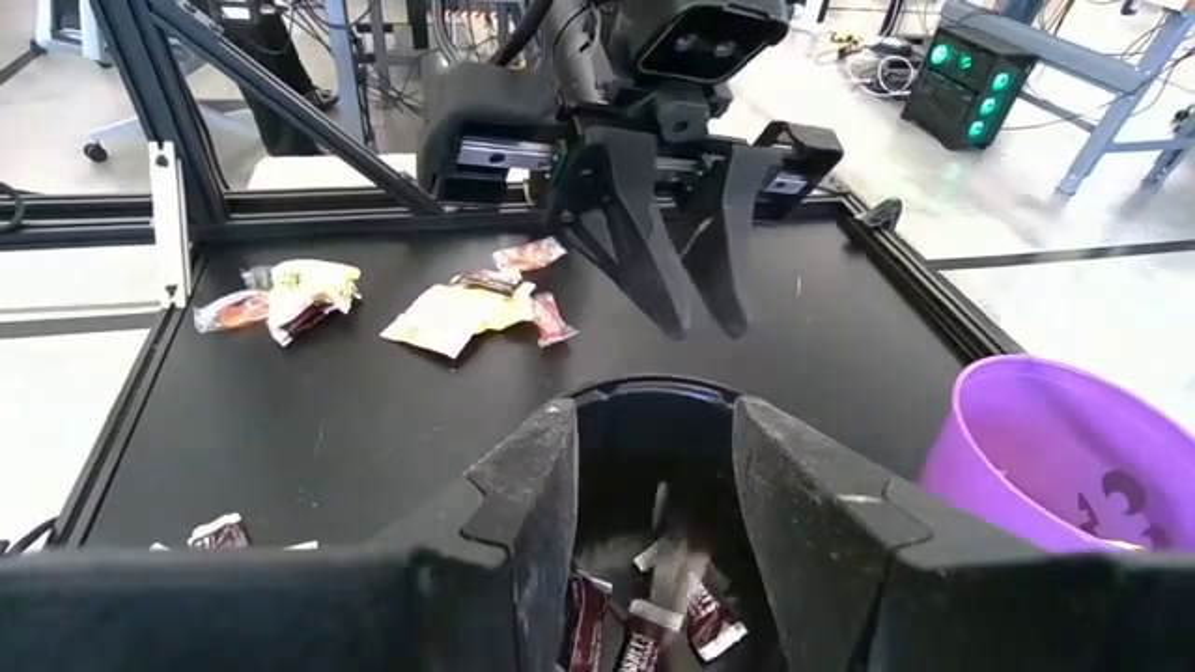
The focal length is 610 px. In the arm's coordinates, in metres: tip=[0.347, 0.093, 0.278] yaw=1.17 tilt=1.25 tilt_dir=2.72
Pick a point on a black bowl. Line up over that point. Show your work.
Black bowl: pixel (658, 404)
Going straight down, the gripper lands: below the picture
Gap right in the picture ≈ 0.033 m
Gap up in the picture ≈ 0.170 m
Picture right, in the arm's axes = (cos(yaw), sin(yaw)) = (cos(1.17), sin(1.17)) = (0.390, 0.921)
Picture up, in the arm's axes = (-sin(yaw), cos(yaw)) = (-0.921, 0.390)
Move = gap right · picture right + gap up · picture up = 0.033 · (0.390, 0.921) + 0.170 · (-0.921, 0.390) = (-0.144, 0.097) m
Goal = tip + move = (0.347, 0.093) + (-0.144, 0.097) = (0.203, 0.190) m
Length of the move = √((-0.144)² + 0.097²) = 0.174 m
Lined up already (within 0.02 m)? 0.174 ≥ 0.02, so no
